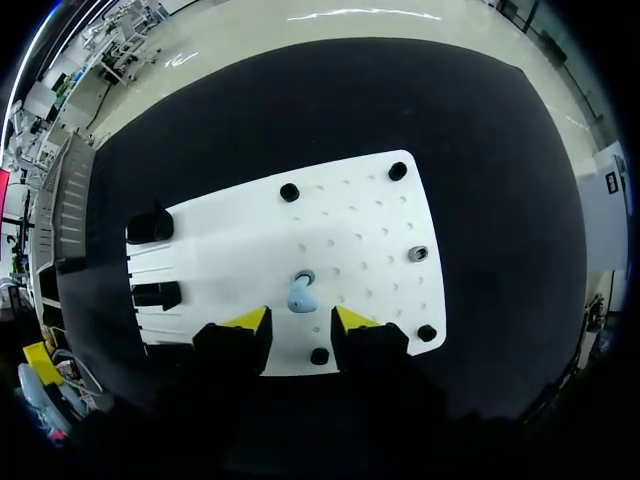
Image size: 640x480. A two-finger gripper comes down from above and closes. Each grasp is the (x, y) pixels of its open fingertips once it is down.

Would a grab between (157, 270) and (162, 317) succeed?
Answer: Yes

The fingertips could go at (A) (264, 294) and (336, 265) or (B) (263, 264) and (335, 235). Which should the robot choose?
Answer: A

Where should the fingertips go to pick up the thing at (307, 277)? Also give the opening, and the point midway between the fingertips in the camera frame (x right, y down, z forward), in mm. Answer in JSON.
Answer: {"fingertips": [[279, 297], [330, 279]], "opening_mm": 37, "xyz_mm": [-2, 37, 136]}

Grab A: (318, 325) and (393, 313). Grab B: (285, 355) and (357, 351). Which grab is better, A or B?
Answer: B

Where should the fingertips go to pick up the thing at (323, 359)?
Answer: [[320, 371], [321, 335]]

